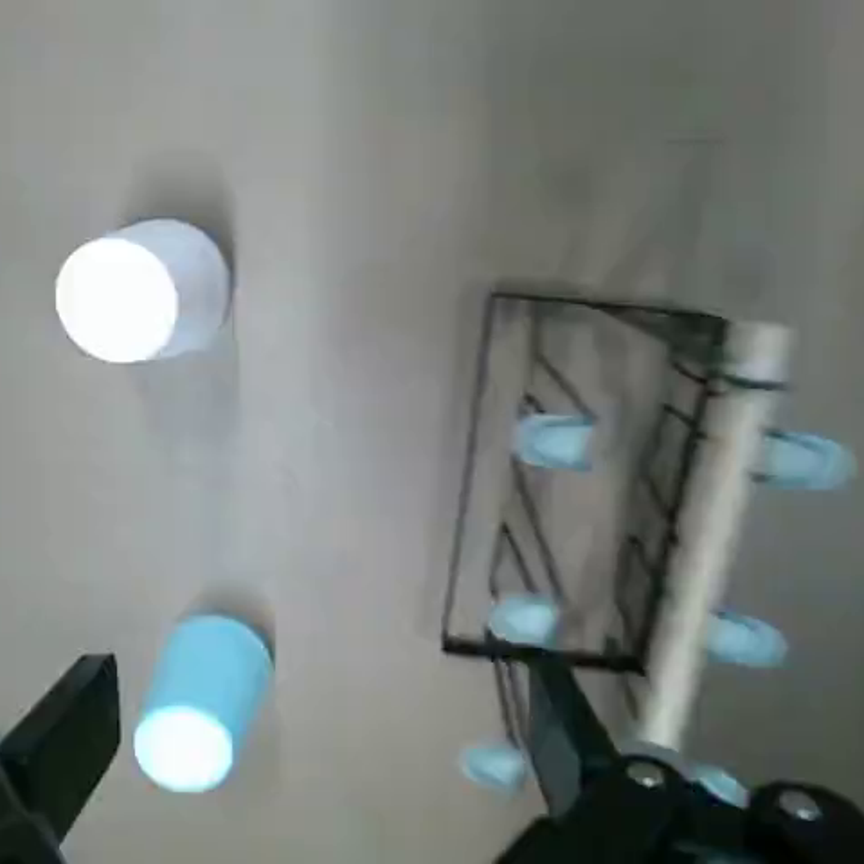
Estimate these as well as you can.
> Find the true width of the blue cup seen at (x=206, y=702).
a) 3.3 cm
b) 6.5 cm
b
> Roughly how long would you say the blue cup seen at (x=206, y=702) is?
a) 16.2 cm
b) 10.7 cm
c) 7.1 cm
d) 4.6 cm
b
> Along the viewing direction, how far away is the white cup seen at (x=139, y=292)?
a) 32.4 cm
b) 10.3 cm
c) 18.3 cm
a
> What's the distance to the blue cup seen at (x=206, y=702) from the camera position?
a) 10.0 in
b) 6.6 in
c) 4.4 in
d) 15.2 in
d
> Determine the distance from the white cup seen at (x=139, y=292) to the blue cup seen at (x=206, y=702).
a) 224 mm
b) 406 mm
a
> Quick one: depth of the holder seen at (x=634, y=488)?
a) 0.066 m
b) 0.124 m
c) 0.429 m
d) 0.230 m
c
